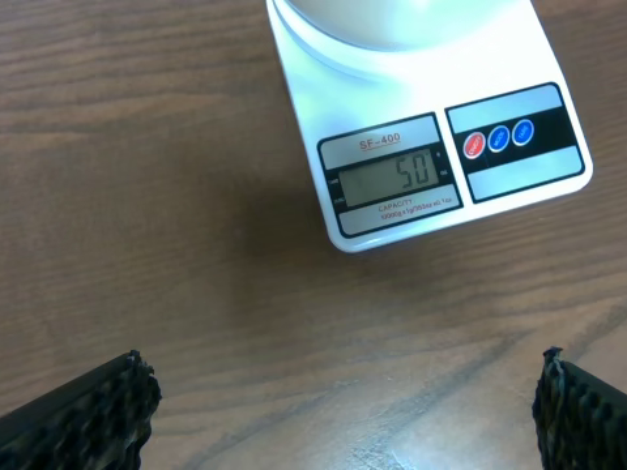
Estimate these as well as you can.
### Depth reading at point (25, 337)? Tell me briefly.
In this image, the depth of point (25, 337) is roughly 23.6 cm.

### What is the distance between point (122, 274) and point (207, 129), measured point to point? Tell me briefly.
The actual distance between point (122, 274) and point (207, 129) is close to 9.5 cm.

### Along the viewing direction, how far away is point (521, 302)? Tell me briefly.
Point (521, 302) has a depth from the camera of 22.1 cm.

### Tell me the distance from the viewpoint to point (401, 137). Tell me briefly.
Relative to the camera, point (401, 137) sits at a depth of 22.6 cm.

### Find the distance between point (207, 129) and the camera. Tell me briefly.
Measured from the camera, point (207, 129) is 25.6 cm away.

